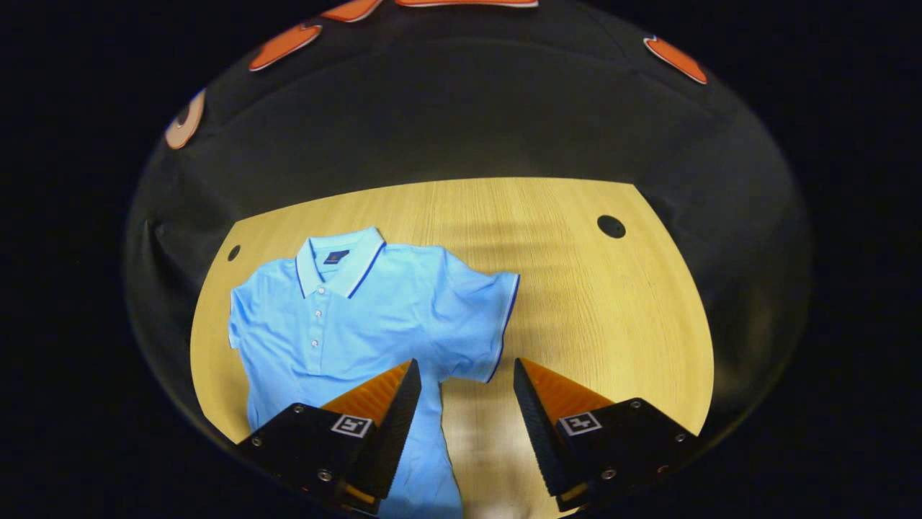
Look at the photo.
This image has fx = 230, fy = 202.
[request] How far does the blue shirt lie from the point of view of this shot? A rough figure will do.
[reply] 258 mm
[request] How far does the sleeve @ <469, 312> lie from the point of view of this shot? A rough figure will do.
[reply] 251 mm
[request] To pick up the sleeve @ <469, 312>, how wide is it across? A rough figure will do.
[reply] 89 mm
